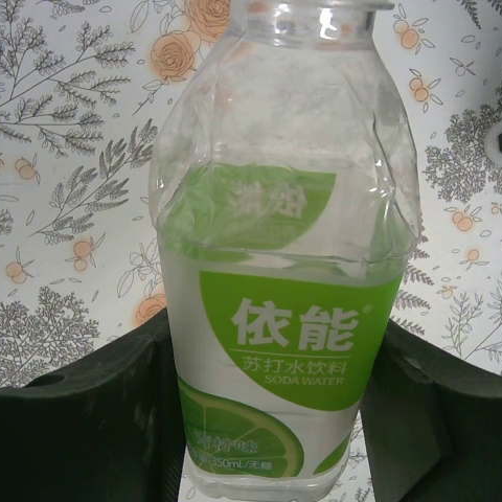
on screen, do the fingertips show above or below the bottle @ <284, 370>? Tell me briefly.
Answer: In the image, the fingertips are above the bottle @ <284, 370>.
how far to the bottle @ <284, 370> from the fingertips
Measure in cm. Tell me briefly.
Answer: Measured from the fingertips, the bottle @ <284, 370> is 5.7 centimetres away.
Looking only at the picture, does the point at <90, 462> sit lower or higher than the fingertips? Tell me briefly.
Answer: The point at <90, 462> is lower in the picture.
